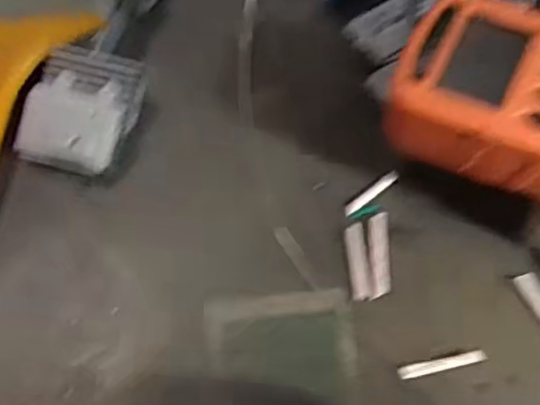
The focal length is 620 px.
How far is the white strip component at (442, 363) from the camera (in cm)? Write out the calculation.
Opposite edges: (398, 375), (485, 354)
Actual span ≈ 3.8 cm
Span in the image = √((485 − 398)² + (375 − 354)²) = 89 px
Distance = focal length × actual span ÷ span in the image = 620 × 3.8 ÷ 89 = 26.5 cm
